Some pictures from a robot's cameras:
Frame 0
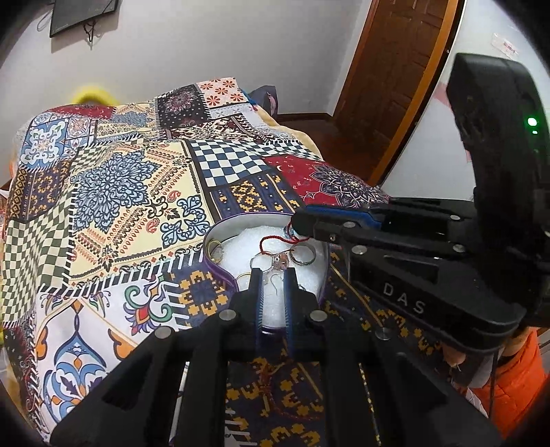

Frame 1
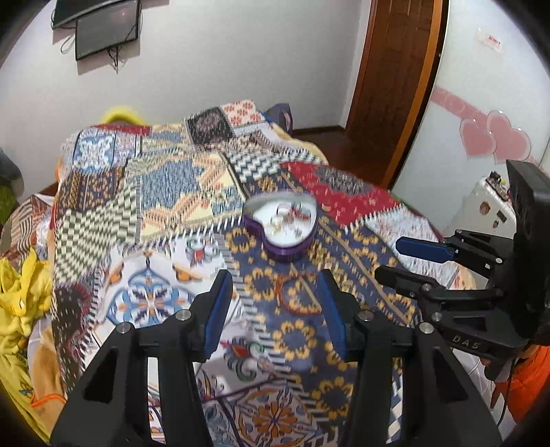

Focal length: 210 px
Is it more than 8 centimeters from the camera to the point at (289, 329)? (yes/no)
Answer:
yes
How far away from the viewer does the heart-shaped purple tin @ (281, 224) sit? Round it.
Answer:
That's 26 centimeters.
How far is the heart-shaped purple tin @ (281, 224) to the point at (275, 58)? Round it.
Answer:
Best guess: 153 centimeters.
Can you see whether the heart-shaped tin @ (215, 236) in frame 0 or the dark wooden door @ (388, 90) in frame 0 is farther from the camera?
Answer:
The dark wooden door is farther.
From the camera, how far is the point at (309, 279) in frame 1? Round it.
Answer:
23 centimeters, roughly.
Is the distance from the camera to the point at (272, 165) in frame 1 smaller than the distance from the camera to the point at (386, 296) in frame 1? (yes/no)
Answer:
no
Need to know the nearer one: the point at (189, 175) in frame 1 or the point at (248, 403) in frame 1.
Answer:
The point at (248, 403) in frame 1 is closest.
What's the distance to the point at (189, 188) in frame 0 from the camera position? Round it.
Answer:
Roughly 22 centimeters.
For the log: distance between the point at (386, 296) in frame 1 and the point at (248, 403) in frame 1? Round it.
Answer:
They're about 18 centimeters apart.
